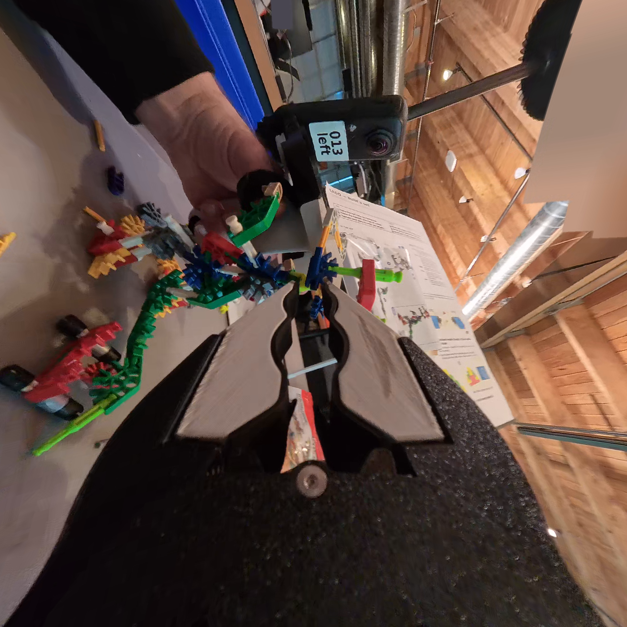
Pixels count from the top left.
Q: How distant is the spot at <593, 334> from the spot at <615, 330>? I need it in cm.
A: Approximately 16.7 cm.
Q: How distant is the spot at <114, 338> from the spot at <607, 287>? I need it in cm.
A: Approximately 403.5 cm.
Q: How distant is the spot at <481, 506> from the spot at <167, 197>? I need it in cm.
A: Approximately 35.0 cm.
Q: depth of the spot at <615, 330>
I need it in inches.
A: 107.3 in or so.
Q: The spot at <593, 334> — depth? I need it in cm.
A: Close to 287.1 cm.
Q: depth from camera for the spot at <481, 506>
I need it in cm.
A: 5.1 cm, roughly.
